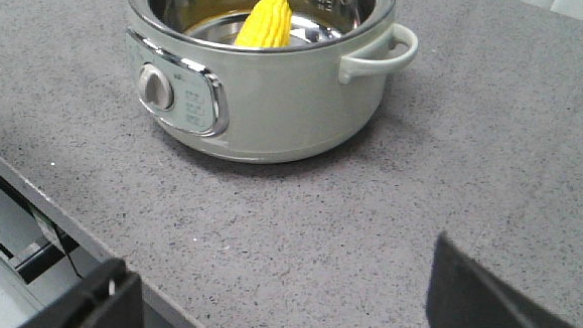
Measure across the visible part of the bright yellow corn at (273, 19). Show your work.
Actual size ≈ 4.4 cm
Edge pixels: (246, 19), (290, 19)
Size in the image = 290 − 246 = 44 px
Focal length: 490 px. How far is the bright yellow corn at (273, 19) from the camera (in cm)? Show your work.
Depth = focal length × actual size ÷ size in the image = 490 × 4.4 ÷ 44 = 49.0 cm
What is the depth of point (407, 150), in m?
0.482
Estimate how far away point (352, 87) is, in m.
0.407
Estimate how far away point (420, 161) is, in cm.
47.1
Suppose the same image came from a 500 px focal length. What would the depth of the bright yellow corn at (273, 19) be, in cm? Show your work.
Depth = focal length × actual size ÷ size in the image = 500 × 4.4 ÷ 44 = 50.0 cm
